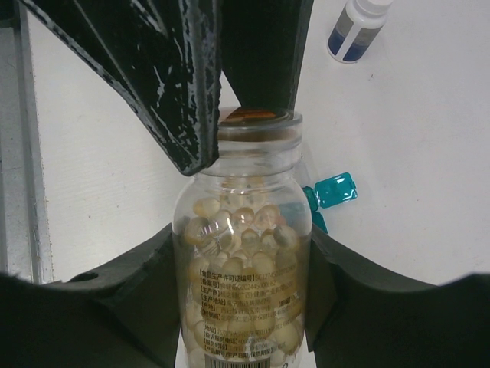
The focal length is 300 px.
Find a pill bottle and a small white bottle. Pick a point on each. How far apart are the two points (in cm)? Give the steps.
Pill bottle: at (242, 222), depth ≈ 9.0 cm
Small white bottle: at (361, 21), depth ≈ 33.1 cm
Difference across the image ≈ 23.6 cm
Depth difference = 33.1 - 9.0 = 24.1 cm
Straight-line distance = √(difference across the image² + depth difference²) = √(23.6² + 24.1²) = 33.7 cm
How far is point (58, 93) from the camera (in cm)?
33.8
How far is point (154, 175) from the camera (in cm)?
32.4
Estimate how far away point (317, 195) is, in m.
0.31
